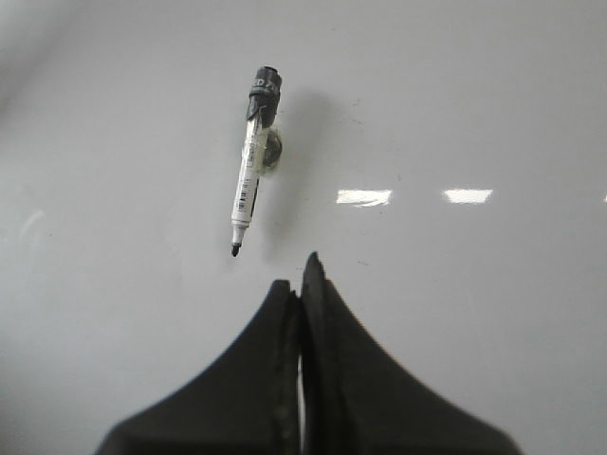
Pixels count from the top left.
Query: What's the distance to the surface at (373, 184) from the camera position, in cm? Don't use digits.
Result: thirty-five centimetres
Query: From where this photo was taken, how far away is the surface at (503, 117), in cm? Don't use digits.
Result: thirty-five centimetres
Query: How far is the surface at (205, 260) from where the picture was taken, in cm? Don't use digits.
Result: thirty-five centimetres
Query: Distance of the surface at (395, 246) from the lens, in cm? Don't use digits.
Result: thirty-five centimetres
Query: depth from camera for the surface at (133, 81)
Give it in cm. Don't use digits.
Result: thirty-six centimetres
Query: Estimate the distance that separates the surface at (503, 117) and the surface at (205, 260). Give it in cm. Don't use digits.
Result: twenty-five centimetres
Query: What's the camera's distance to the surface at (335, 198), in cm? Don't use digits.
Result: thirty-five centimetres
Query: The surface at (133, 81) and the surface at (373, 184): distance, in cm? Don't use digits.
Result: twenty centimetres
